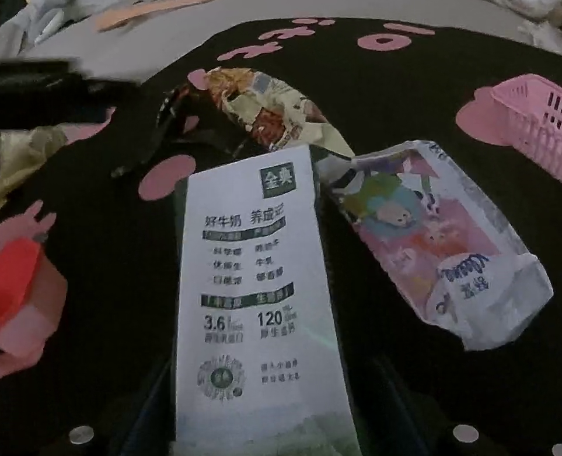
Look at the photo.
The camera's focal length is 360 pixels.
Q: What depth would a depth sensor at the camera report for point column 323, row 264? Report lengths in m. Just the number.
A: 0.119
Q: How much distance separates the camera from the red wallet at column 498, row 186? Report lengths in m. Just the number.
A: Not found
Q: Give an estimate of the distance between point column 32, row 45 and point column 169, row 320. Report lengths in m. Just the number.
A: 1.727
